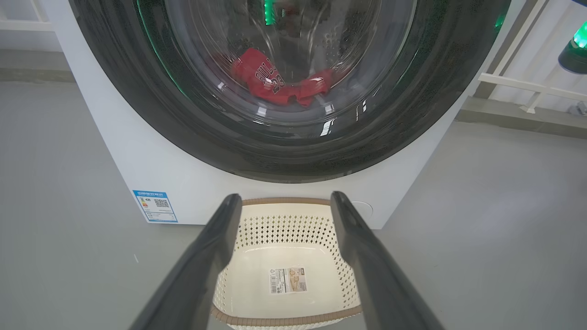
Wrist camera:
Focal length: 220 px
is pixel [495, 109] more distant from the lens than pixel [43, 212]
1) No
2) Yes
2)
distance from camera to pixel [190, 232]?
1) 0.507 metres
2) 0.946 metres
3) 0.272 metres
1)
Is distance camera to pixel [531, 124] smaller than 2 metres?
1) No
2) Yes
2)
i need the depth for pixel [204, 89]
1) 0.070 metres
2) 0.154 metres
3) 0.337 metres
3)
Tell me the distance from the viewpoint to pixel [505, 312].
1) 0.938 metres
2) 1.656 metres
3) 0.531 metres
3)
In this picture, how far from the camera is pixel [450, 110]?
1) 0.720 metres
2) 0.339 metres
2)
